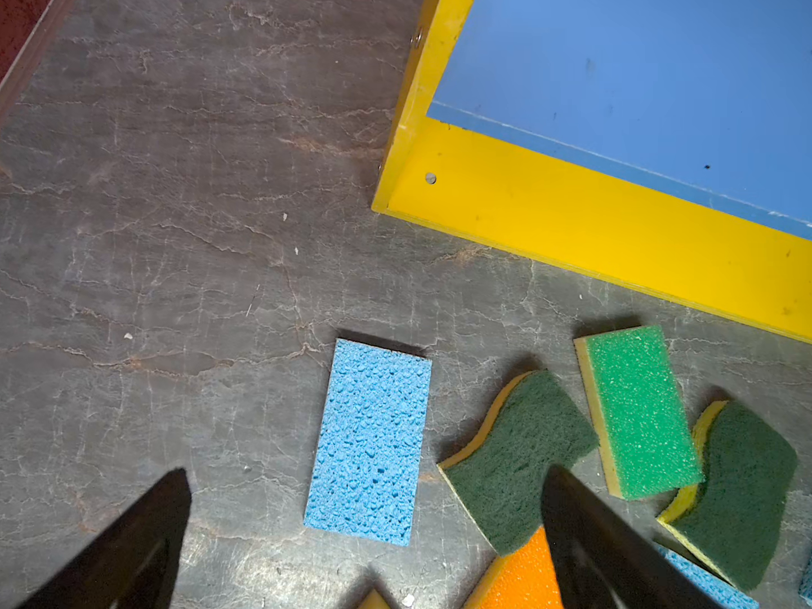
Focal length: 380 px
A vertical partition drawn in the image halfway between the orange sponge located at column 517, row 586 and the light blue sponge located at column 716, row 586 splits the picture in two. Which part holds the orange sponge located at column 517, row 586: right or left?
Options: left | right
left
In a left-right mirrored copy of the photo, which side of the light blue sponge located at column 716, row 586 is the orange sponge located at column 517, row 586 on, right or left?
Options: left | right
right
